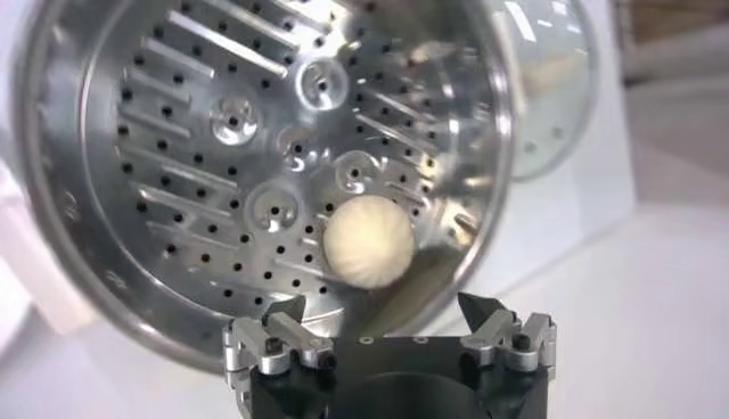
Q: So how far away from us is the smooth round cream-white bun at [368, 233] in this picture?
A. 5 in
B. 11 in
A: B
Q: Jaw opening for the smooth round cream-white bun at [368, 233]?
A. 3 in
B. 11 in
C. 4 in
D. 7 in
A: A
